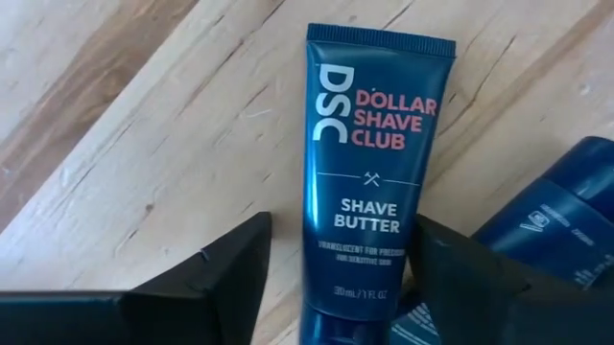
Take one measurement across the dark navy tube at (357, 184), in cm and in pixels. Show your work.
Physical span ≈ 3.2 cm
Opposite edges: (304, 183), (421, 186)
Apparent span = √((421 - 304)² + (186 - 183)²) = 117 px
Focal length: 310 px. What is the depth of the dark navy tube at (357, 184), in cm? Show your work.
Depth = focal length · physical span / apparent span = 310 · 3.2 / 117 = 8.5 cm
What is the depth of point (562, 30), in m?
0.096
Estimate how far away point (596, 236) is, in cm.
8.5
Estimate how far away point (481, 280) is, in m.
0.064
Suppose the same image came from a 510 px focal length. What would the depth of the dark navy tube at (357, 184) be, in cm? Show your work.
Depth = focal length · physical span / apparent span = 510 · 3.2 / 117 = 13.9 cm
